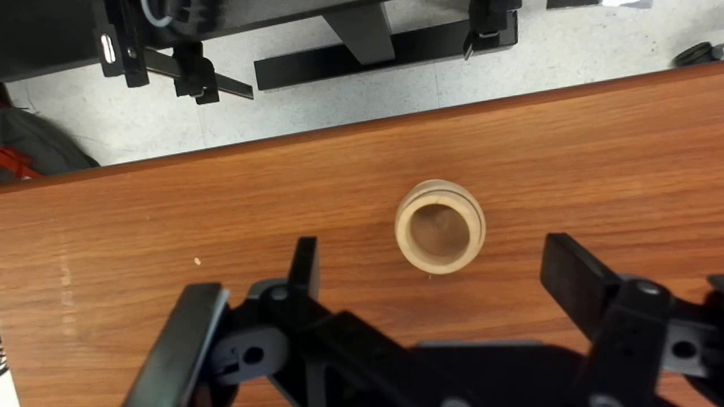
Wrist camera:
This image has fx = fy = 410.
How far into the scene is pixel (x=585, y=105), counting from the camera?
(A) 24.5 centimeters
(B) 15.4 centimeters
(A) 24.5 centimeters

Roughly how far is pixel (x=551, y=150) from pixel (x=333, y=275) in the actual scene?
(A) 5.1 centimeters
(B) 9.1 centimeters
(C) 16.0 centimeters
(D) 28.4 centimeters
(C) 16.0 centimeters

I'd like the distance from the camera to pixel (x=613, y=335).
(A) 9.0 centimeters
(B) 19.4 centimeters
(A) 9.0 centimeters

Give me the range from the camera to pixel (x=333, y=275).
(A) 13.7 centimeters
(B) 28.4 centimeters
(B) 28.4 centimeters

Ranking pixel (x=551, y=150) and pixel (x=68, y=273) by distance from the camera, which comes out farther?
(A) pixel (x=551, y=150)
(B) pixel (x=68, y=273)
(B) pixel (x=68, y=273)

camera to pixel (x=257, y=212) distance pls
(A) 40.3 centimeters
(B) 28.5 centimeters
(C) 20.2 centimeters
(B) 28.5 centimeters

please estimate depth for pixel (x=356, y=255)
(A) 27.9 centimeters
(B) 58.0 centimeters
(A) 27.9 centimeters

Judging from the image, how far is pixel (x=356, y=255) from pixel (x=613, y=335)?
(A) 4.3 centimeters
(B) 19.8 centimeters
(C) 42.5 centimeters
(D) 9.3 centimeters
(B) 19.8 centimeters

